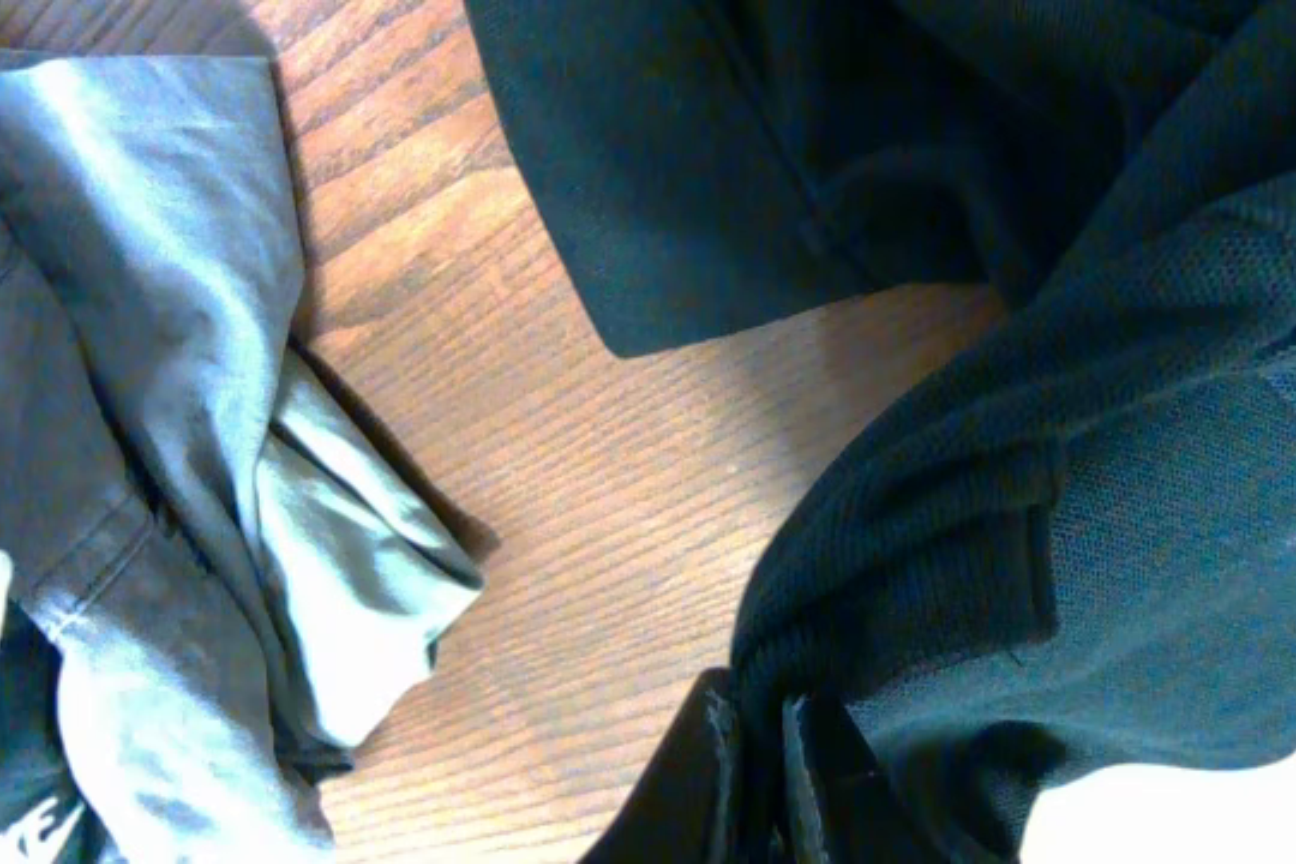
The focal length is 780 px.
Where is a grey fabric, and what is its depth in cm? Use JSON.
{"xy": [248, 579], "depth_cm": 21.2}
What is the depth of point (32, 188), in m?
0.17
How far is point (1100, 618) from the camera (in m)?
0.13
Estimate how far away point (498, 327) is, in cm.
20.4
